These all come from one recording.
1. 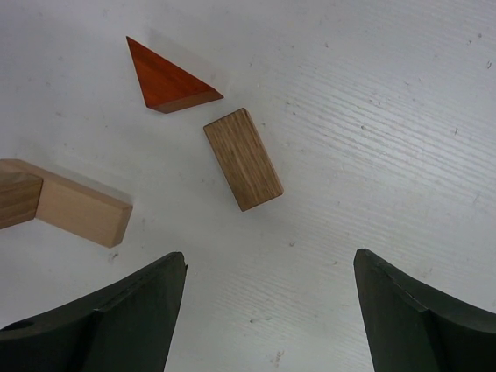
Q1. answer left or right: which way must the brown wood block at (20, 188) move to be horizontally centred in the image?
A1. Right.

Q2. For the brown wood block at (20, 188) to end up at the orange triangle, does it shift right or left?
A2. Right.

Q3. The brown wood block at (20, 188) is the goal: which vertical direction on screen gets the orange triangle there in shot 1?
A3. Down.

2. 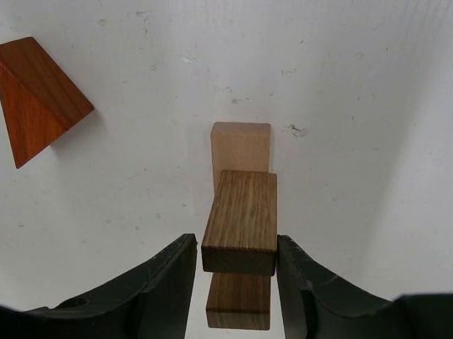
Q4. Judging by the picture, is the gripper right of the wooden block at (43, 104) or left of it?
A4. Right.

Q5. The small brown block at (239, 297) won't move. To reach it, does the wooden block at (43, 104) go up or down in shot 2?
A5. Down.

